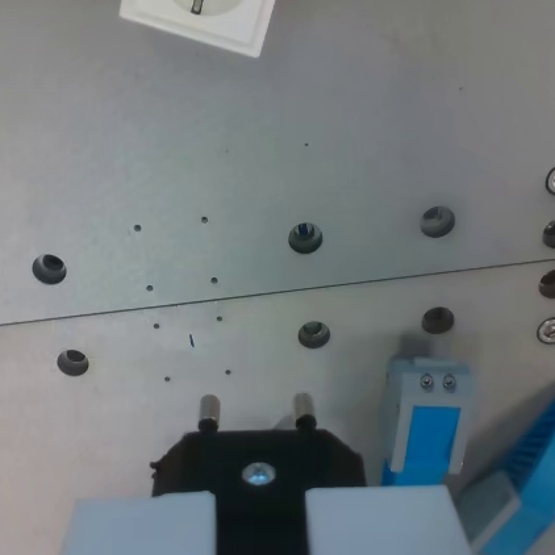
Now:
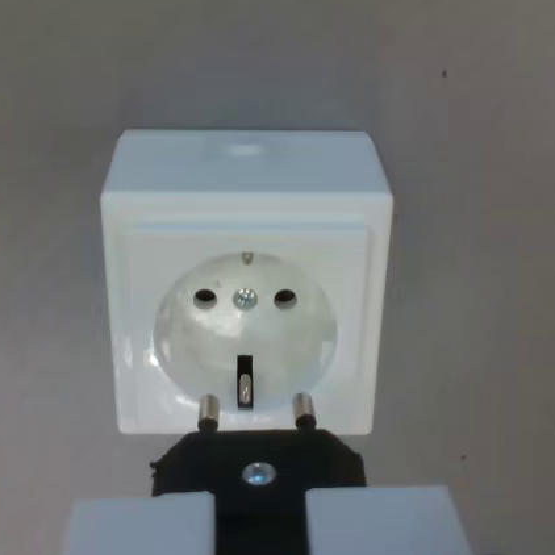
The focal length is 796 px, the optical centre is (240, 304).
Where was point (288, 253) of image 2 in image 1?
out of view
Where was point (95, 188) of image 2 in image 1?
out of view
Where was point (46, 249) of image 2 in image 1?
out of view
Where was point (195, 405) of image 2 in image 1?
[168, 3]
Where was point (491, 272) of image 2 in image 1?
[348, 17]
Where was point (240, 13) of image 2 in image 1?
out of view
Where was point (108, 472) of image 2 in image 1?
[87, 96]
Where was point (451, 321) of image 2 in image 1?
[319, 44]
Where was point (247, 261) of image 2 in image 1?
out of view
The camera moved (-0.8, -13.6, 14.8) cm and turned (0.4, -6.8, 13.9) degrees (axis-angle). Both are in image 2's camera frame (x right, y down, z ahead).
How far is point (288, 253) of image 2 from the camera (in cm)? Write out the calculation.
Match in image 1: out of view, so can't triangulate
Depth ≈ 16.4 cm
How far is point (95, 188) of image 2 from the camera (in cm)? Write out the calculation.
Match in image 1: out of view, so can't triangulate
Depth ≈ 21.0 cm
